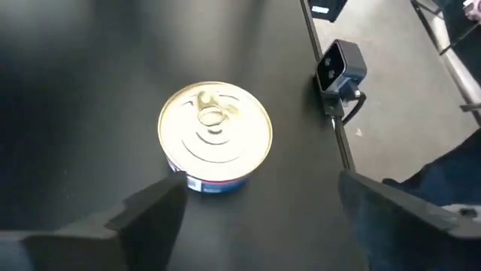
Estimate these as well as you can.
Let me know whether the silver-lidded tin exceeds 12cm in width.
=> no
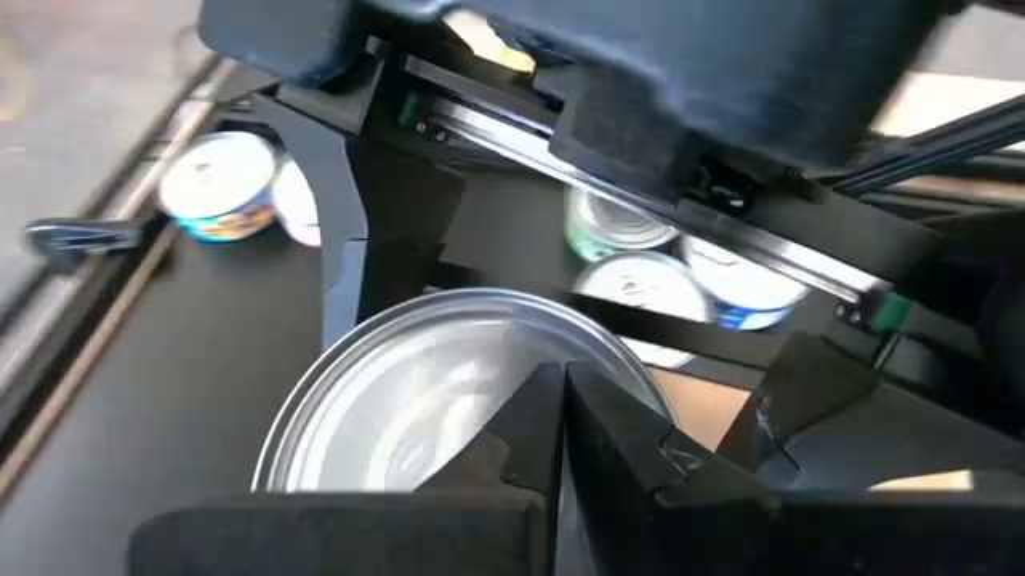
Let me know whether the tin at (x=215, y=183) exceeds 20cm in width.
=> no
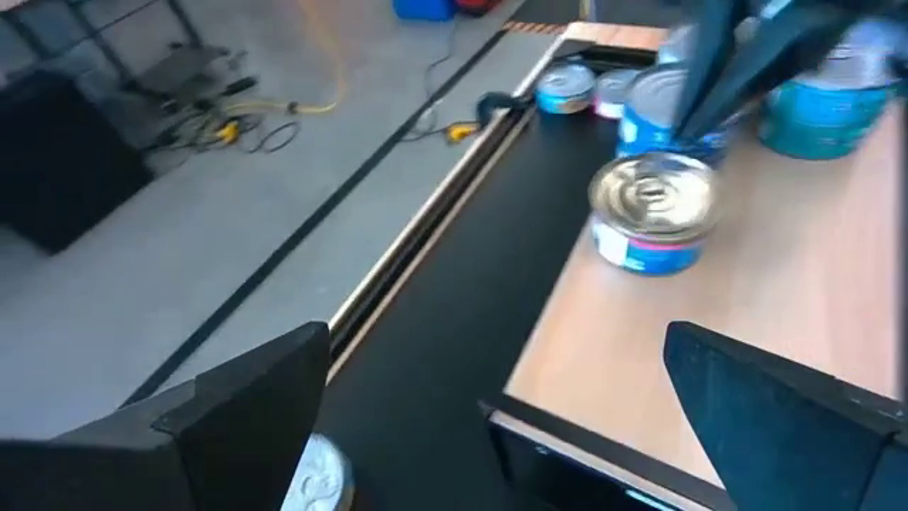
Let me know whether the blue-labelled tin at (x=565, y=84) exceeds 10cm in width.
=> no
